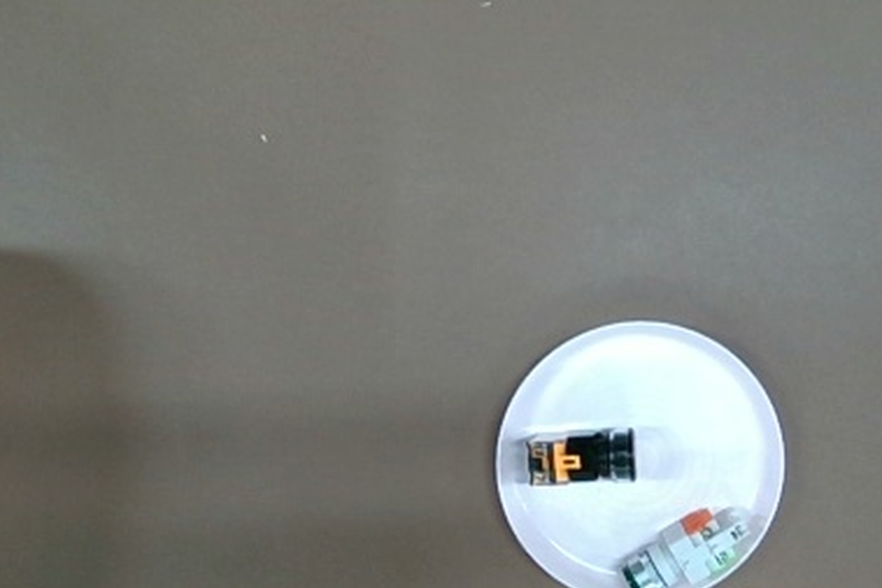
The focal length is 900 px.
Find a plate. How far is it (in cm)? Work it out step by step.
Position in the image: (657, 379)
Endpoints: (496, 463), (783, 463)
Span in pixels = 783 - 496 = 287 px
Actual span ≈ 18.6 cm
Depth = focal length * actual span / span in pixels = 900 * 18.6 / 287 = 58.3 cm
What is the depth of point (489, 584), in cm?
60.5
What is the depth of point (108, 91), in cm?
58.5
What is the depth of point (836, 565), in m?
0.599
